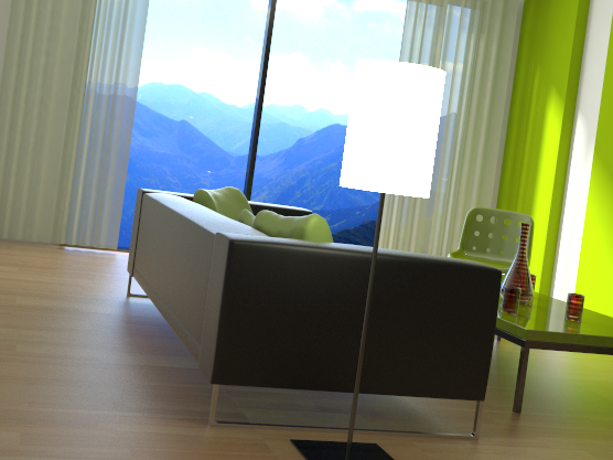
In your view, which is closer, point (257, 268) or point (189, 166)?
point (257, 268)

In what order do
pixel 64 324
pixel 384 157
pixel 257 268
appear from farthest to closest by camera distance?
pixel 64 324 → pixel 257 268 → pixel 384 157

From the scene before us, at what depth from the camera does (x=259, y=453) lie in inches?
120

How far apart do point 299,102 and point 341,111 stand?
630 millimetres

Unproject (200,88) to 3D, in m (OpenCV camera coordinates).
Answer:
(-1.53, -2.03, 13.98)

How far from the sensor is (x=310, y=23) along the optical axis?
14143 millimetres

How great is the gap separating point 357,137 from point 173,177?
11247mm

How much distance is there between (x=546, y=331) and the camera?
4.06 m

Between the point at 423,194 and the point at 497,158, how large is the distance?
18.9 ft

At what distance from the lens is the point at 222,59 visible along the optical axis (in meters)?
14.0

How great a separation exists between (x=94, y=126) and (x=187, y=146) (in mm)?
6568

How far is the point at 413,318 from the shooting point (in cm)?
341

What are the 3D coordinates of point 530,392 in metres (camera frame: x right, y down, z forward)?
(1.02, 0.74, 4.52)

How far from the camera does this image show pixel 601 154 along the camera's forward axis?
282 inches

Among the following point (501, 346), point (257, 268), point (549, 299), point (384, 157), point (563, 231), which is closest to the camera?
point (384, 157)

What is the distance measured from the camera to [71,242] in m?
7.47

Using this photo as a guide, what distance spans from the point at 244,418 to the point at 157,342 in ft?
3.84

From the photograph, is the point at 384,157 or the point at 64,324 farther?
the point at 64,324

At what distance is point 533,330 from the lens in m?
4.04

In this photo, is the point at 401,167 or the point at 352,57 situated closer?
the point at 401,167

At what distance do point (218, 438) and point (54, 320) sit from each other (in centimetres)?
179

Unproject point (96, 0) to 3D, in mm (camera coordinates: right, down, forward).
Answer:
(-1605, -1751, 7369)

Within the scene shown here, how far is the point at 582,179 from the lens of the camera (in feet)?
24.8
